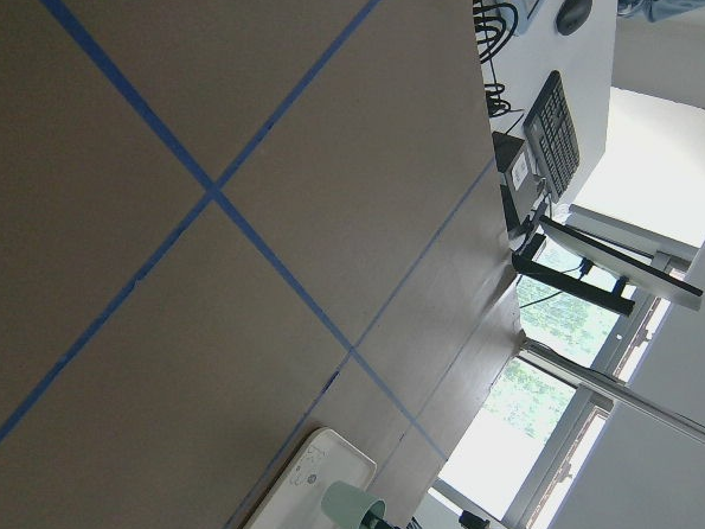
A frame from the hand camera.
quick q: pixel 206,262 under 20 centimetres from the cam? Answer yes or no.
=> no
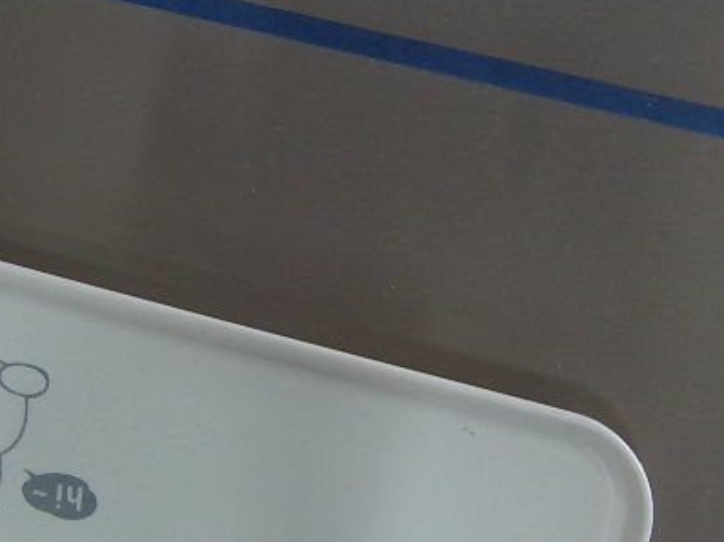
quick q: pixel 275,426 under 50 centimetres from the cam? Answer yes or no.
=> yes
